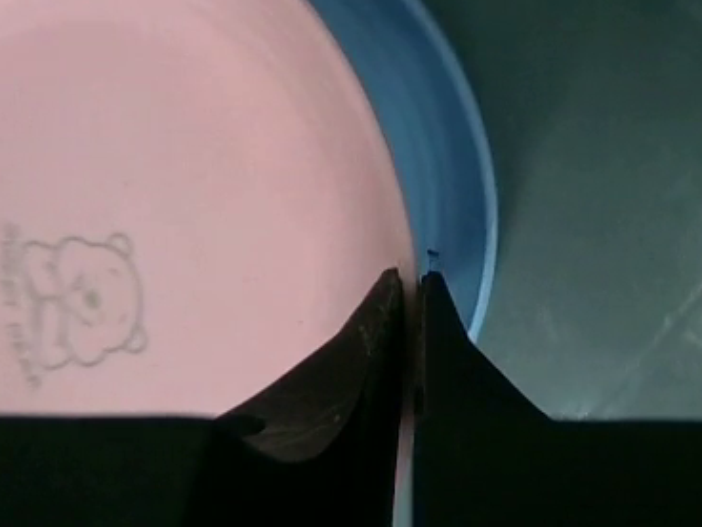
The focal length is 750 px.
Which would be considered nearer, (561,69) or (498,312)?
(561,69)

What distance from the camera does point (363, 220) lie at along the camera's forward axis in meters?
0.161

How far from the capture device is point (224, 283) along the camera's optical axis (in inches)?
7.33

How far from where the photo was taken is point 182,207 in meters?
0.188

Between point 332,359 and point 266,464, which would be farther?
point 332,359

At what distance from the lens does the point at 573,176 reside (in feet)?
0.732

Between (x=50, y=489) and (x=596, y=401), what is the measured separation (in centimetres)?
23.3

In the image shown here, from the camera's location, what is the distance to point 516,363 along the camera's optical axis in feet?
0.798

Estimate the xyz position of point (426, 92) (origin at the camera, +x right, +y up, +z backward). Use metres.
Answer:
(0.022, 0.050, -0.214)

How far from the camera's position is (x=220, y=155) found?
179mm

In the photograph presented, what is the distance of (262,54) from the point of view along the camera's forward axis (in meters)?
0.166

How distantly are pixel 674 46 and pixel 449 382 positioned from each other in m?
0.162

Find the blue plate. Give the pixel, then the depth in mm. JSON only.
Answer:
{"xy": [435, 104], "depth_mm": 216}

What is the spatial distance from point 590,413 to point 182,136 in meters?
0.157

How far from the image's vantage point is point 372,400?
8.8cm

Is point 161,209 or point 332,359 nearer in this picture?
point 332,359

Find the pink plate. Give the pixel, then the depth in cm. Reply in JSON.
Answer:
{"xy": [63, 123], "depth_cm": 19.9}

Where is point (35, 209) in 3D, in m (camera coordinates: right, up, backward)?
(-0.084, 0.015, -0.210)

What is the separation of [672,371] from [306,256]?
138mm
